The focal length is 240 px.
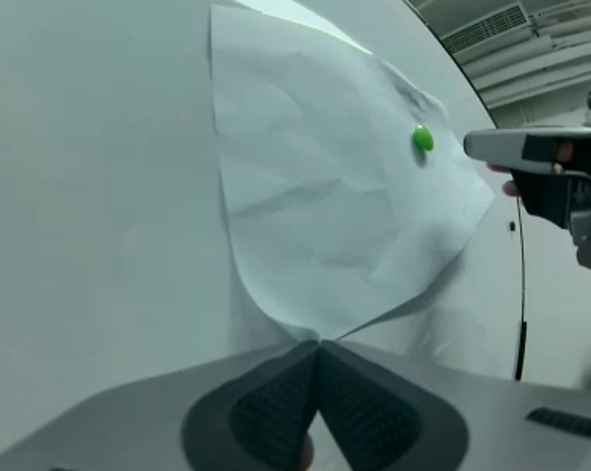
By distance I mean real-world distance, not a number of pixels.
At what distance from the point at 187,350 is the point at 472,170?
0.338m

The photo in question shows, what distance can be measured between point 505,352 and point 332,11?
65.7 cm

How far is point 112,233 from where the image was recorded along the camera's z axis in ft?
0.266

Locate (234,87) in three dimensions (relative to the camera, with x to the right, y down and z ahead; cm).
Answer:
(-3.3, -7.9, 11.3)

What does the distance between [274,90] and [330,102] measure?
4.4cm

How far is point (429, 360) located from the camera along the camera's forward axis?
7.40 inches

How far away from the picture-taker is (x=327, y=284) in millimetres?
132

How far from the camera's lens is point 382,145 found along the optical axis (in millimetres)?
174

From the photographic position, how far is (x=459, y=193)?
230mm

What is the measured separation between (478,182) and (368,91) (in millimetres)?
191

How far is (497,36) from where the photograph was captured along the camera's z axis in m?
0.972

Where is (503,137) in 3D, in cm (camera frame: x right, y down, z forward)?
(16.0, -7.6, 13.6)

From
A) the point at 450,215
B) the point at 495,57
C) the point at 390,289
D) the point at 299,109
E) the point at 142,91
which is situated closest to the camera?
the point at 142,91

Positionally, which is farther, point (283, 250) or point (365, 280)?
point (365, 280)

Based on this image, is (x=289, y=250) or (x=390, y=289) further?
(x=390, y=289)

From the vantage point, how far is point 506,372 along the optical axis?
39.5 cm

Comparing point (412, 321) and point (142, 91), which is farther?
point (412, 321)

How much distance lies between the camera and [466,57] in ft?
4.059

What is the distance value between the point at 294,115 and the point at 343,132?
0.129 ft

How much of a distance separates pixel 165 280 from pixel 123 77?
3.68 inches

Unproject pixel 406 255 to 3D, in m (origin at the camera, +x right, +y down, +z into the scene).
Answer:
(0.086, 0.016, 0.173)

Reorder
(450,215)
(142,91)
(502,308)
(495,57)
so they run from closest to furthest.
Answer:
1. (142,91)
2. (450,215)
3. (502,308)
4. (495,57)

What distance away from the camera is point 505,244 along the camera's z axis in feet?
1.300
